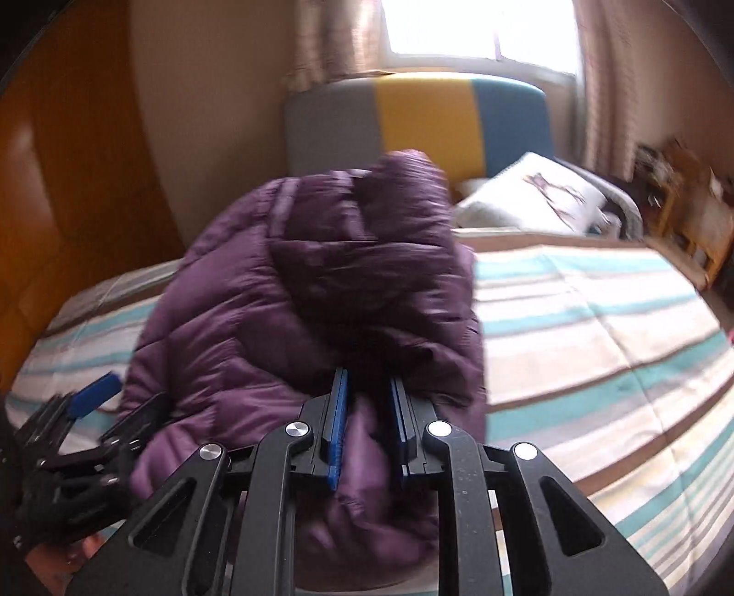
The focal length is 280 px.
Distance of the surface at (297,482) relative to the surface at (179,117)? No need to be exact. Reply in plain English.
Between the surface at (179,117) and the surface at (297,482), the distance is 1738mm.
So how far is the surface at (222,101) from the surface at (503,282)? No need to be exact. Reply in plain English.
A string stretched from the surface at (222,101) to the surface at (503,282) would measure 1499mm.
Which is more close to camera, the surface at (297,482) or the surface at (291,245)? Reply in plain English.
Comparing the surface at (297,482) and the surface at (291,245), the smaller distance from the camera belongs to the surface at (297,482).
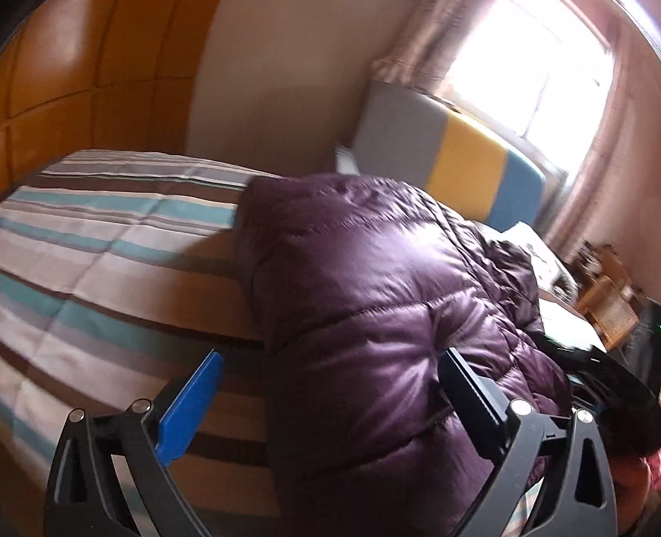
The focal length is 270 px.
Distance of the surface at (262,105) relative to the surface at (231,304)? No need to be exact. Reply in plain English.
Between the surface at (231,304) and the surface at (262,105), the distance is 1344mm.
So how far is the surface at (379,286) from the surface at (309,381)? No need to be exact. Reply in plain English.
A string stretched from the surface at (379,286) to the surface at (309,381) would measure 61mm.
Which is more close to camera, the surface at (482,120) or the surface at (231,304)? Reply in plain English.
Comparing the surface at (482,120) and the surface at (231,304), the smaller distance from the camera belongs to the surface at (231,304).
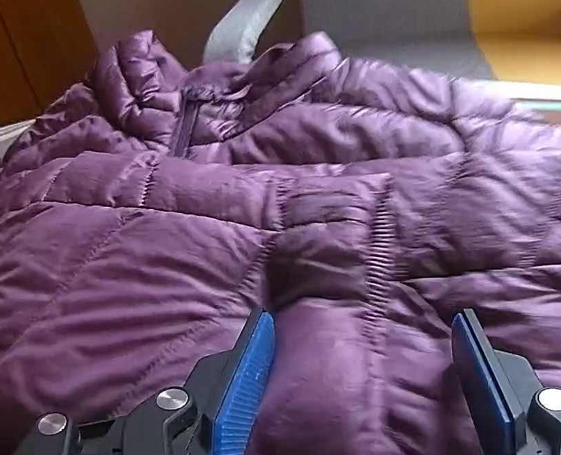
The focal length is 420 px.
Distance of the surface at (510,202) relative to the surface at (256,177)? No need to be exact. Reply in plain English.
Between the surface at (256,177) and the surface at (510,202), the distance is 100mm.
So how far is the surface at (284,352) from the surface at (422,81)? No need to be exact. Reply in plain English.
A string stretched from the surface at (284,352) to the surface at (422,81) would measure 181mm.
Which is more close to camera, the surface at (335,272) or the surface at (241,173)? Reply in plain English.
Comparing the surface at (335,272) and the surface at (241,173), the smaller distance from the camera belongs to the surface at (335,272).
